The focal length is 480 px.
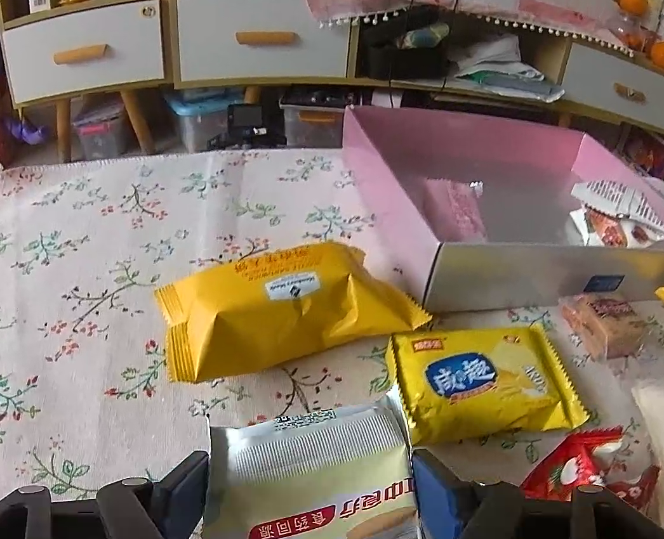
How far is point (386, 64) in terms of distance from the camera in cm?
98.1

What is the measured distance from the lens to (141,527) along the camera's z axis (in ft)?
0.24

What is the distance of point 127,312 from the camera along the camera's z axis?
242mm

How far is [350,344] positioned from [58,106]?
103.9 centimetres

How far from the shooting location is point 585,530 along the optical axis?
0.221ft

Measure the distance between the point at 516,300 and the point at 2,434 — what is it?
28.0cm

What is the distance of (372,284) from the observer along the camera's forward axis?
0.22 metres

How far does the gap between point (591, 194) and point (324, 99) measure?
2.778ft

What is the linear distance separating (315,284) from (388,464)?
95mm

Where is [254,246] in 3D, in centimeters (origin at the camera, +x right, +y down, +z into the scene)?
(-4.8, -1.4, 29.3)

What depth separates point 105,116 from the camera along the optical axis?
0.98 m

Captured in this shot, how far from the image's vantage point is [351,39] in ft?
3.09

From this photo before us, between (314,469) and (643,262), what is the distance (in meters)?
0.25

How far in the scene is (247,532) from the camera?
0.385 ft

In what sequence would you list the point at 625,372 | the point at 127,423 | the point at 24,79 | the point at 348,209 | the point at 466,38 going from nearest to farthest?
the point at 127,423, the point at 625,372, the point at 348,209, the point at 24,79, the point at 466,38

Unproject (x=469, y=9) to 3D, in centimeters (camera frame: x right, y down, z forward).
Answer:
(30.8, -59.7, 92.4)

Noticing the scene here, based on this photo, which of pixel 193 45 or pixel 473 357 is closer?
pixel 473 357

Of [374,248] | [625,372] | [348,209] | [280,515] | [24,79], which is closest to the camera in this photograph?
[280,515]

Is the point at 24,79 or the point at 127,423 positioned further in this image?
the point at 24,79

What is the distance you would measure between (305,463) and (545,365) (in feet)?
0.46

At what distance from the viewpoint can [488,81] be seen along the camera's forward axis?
1024 mm

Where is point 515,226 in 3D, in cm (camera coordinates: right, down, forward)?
(13.6, -3.5, 33.5)

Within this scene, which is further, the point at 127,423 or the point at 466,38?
the point at 466,38
